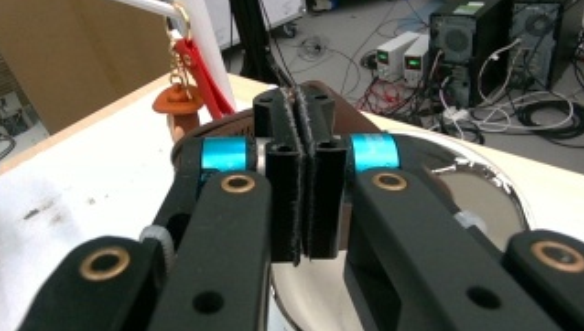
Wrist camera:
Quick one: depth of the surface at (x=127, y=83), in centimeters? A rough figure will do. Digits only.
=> 195
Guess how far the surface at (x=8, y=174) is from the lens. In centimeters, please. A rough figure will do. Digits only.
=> 49
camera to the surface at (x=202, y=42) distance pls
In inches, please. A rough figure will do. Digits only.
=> 10
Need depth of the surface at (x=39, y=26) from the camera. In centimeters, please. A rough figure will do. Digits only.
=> 160
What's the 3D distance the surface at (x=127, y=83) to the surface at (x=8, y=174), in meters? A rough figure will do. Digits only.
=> 1.59
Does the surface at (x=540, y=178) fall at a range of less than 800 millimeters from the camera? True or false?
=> true
